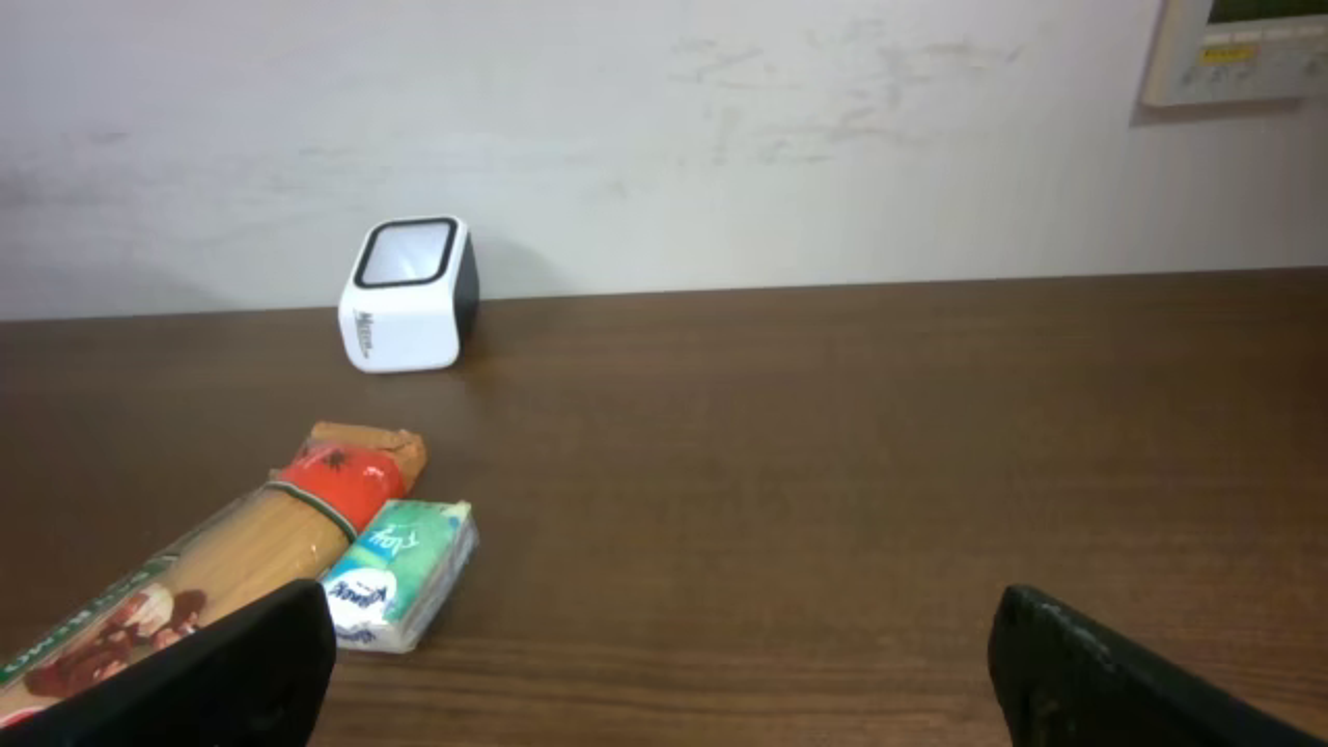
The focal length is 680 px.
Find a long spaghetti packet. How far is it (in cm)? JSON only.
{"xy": [279, 536], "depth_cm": 32.6}
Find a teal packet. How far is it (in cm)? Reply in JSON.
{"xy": [389, 582], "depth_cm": 29.9}
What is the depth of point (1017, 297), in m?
0.572
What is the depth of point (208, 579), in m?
0.302
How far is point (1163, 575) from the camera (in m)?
0.306
